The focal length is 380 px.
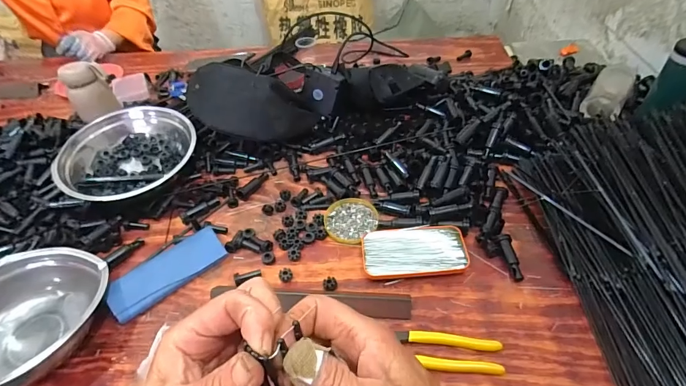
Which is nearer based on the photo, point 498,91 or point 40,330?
point 40,330

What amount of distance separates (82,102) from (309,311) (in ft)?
2.562

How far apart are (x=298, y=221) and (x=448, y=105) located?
0.387 meters

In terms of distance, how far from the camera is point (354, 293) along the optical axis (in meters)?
0.521

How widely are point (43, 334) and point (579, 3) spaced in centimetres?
138.8

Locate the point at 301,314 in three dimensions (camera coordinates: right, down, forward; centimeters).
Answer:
(-2.5, 7.3, 23.0)

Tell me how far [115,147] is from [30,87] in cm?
57.1

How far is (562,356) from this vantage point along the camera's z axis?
44.5 cm

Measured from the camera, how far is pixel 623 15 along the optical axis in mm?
859

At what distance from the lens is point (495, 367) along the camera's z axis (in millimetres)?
429

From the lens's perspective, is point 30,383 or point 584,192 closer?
point 30,383

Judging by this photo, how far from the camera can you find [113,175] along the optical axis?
2.184 feet

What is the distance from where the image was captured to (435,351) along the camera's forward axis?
46.0cm

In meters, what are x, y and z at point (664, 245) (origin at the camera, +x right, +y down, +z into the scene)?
(0.398, 0.065, 0.471)

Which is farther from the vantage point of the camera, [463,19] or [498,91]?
[463,19]

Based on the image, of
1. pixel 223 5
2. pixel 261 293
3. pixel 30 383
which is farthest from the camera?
pixel 223 5

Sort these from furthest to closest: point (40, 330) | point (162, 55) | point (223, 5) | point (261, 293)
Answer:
1. point (223, 5)
2. point (162, 55)
3. point (40, 330)
4. point (261, 293)

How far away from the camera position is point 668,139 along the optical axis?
1.828 feet

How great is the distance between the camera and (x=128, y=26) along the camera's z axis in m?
1.213

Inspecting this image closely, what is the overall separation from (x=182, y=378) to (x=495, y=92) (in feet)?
2.504

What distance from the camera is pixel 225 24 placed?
6.023ft

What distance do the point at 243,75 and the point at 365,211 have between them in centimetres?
31.6

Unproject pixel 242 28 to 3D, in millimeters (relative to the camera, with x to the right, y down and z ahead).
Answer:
(-490, -800, 1855)
